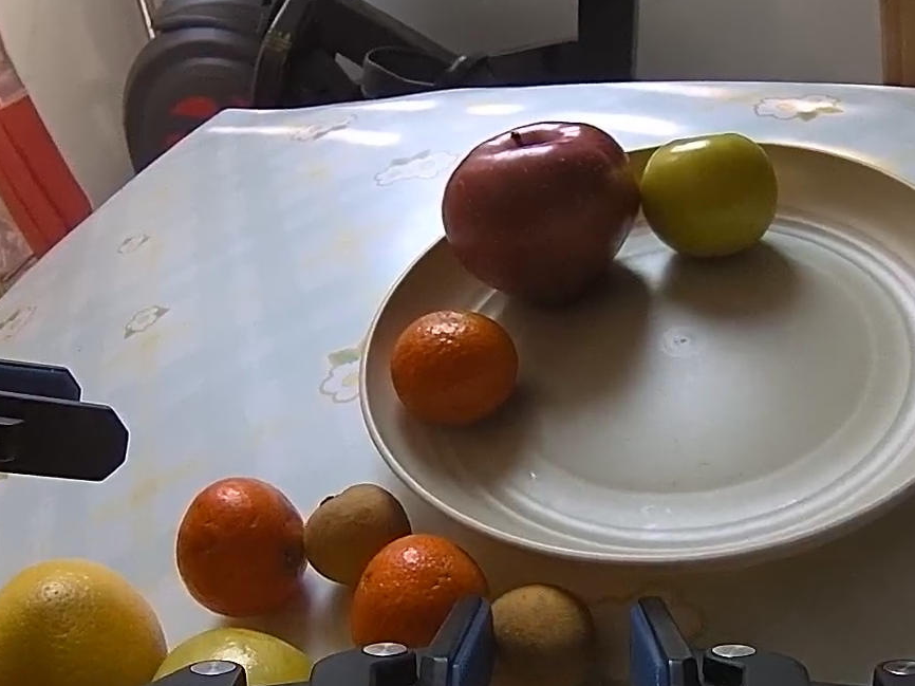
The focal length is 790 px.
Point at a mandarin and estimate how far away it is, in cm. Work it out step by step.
Location: (455, 368)
Edge pixels: (389, 368), (520, 368)
Apparent size = 520 - 389 = 131 px
Real size ≈ 4.0 cm
Depth = focal length * real size / apparent size = 790 * 4.0 / 131 = 24.1 cm
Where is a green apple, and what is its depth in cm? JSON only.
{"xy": [710, 195], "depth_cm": 25.5}
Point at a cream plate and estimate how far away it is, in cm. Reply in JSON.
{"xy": [858, 368], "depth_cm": 22.5}
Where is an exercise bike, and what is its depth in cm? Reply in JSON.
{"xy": [257, 41], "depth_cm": 86.8}
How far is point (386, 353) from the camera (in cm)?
25.2
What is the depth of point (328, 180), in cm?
42.6
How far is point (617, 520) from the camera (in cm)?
20.7
